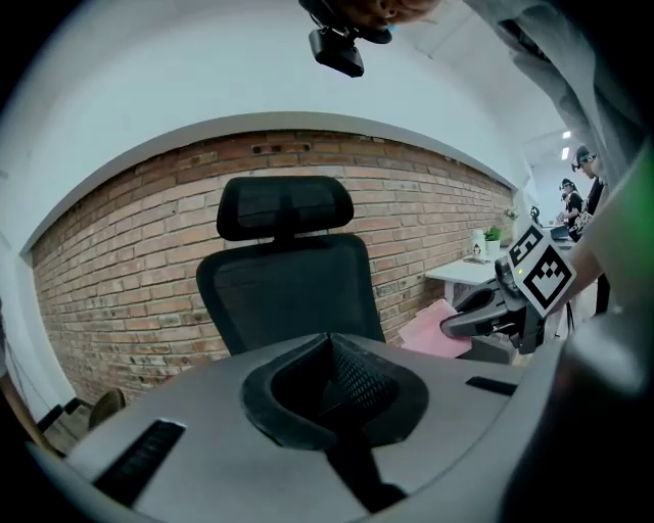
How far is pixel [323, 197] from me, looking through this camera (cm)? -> 42.5 cm.
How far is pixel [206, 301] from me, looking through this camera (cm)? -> 34.3 cm.
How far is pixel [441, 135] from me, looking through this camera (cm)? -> 68.9 cm.
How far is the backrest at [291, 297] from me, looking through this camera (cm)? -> 44.2 cm.
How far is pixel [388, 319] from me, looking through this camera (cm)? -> 73.2 cm.
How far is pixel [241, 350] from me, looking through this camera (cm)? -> 34.7 cm.
